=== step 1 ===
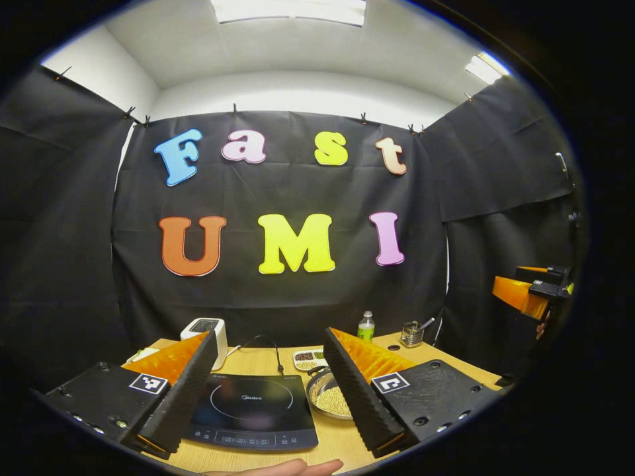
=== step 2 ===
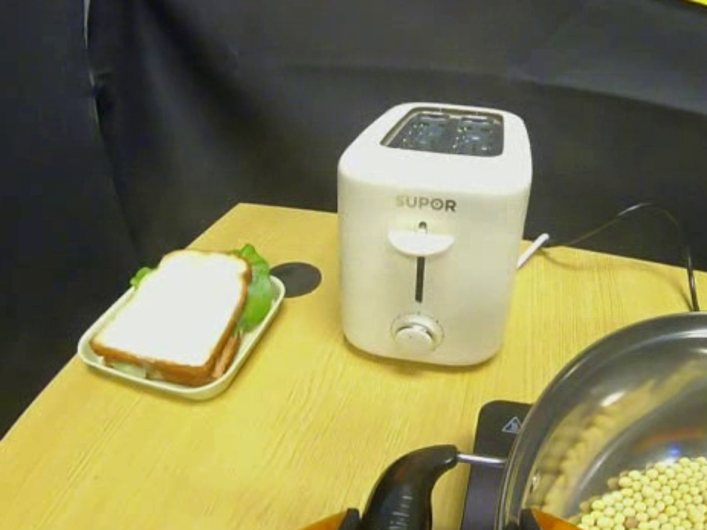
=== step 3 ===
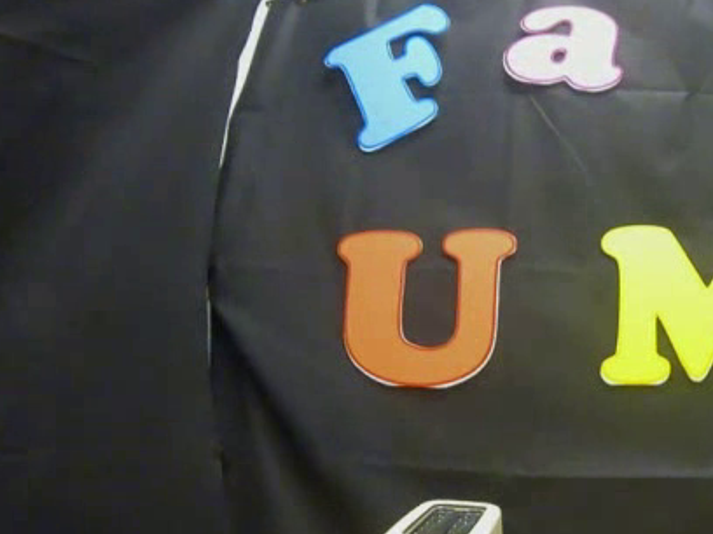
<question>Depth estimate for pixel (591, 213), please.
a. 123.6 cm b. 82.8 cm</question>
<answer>b. 82.8 cm</answer>
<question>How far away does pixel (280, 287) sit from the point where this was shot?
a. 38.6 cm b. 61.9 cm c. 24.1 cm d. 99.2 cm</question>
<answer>d. 99.2 cm</answer>
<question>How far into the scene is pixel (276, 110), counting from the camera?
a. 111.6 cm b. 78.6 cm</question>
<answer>a. 111.6 cm</answer>
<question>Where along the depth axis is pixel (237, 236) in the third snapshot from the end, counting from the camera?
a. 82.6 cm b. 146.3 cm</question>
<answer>a. 82.6 cm</answer>
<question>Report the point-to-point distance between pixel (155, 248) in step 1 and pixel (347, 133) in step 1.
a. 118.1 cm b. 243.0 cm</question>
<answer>a. 118.1 cm</answer>
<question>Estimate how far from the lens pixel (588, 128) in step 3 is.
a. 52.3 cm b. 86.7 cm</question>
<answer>b. 86.7 cm</answer>
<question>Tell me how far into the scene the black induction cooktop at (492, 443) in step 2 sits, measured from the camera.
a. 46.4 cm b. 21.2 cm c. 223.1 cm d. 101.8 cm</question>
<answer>b. 21.2 cm</answer>
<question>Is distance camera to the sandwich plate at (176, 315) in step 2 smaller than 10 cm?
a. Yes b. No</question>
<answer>b. No</answer>
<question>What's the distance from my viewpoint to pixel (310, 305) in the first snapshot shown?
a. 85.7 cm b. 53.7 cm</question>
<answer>a. 85.7 cm</answer>
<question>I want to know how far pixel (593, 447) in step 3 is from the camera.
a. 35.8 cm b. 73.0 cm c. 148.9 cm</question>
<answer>b. 73.0 cm</answer>
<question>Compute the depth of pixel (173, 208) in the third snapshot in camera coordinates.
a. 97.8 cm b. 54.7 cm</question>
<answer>a. 97.8 cm</answer>
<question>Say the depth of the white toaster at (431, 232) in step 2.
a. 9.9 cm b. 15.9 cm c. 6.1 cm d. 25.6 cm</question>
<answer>d. 25.6 cm</answer>
